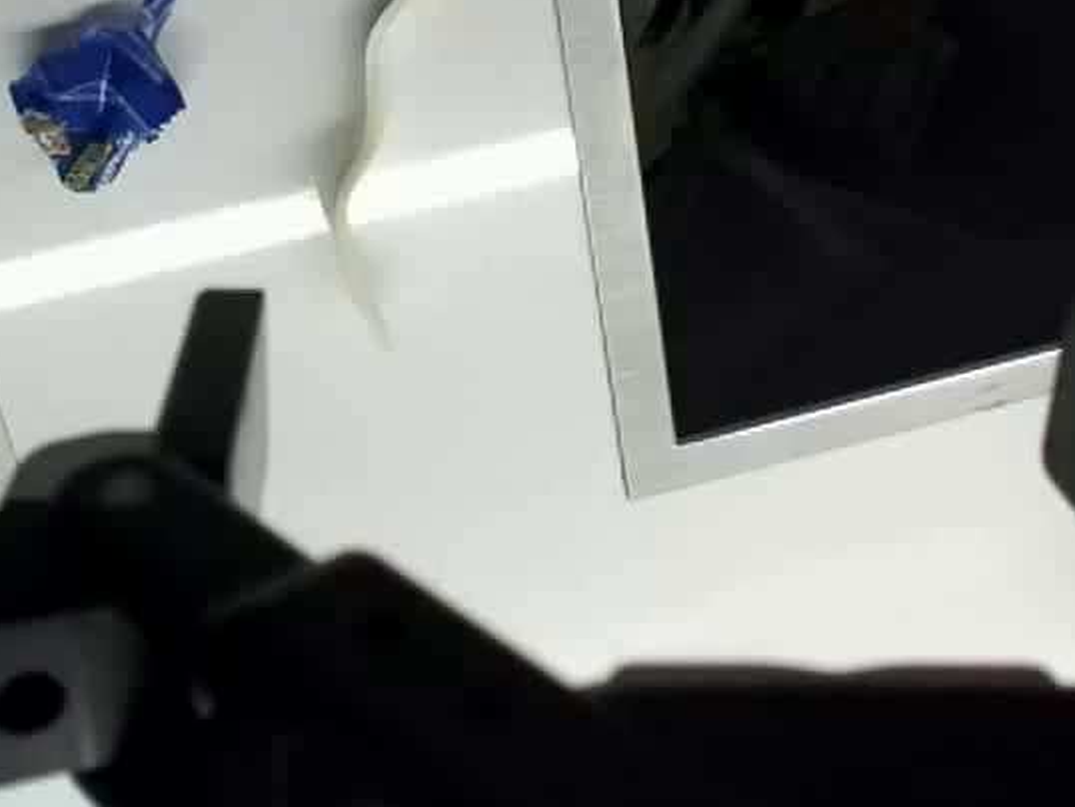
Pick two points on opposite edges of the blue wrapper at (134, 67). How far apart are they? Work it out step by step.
Physical size ~ 3.4 cm
Edges: (90, 16), (175, 114)
Size in pixels = sqrt((175 - 90)**2 + (114 - 16)**2) = 130 px
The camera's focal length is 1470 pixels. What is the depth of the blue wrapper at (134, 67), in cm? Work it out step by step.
Distance from the camera = focal length * physical size / size in pixels = 1470 * 3.4 / 130 = 38.4 cm
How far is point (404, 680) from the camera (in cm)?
8.6
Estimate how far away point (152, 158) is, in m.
0.409
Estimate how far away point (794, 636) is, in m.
0.507
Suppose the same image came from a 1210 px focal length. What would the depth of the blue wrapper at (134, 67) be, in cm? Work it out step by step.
Distance from the camera = focal length * physical size / size in pixels = 1210 * 3.4 / 130 = 31.6 cm
